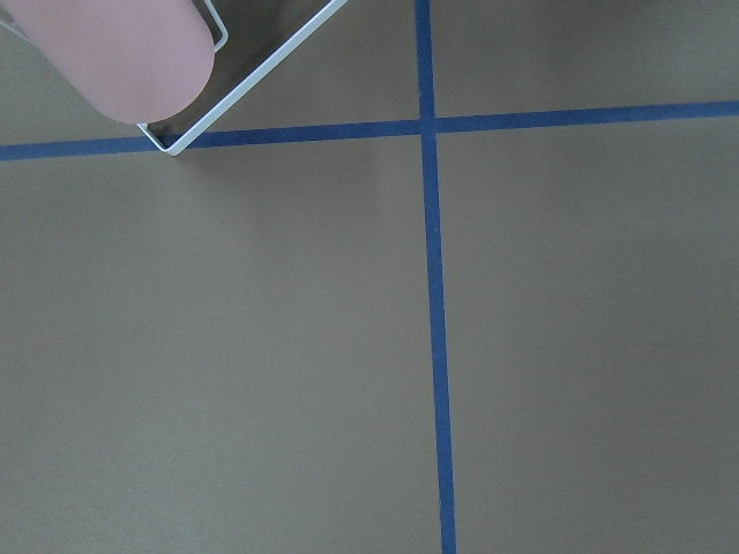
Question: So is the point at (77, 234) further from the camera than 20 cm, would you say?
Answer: yes

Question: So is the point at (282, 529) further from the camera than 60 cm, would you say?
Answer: no

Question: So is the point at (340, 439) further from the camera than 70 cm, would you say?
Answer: no

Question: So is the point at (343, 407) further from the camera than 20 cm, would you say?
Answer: yes

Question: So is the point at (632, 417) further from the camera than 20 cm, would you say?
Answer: yes

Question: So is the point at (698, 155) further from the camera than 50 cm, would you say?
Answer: no

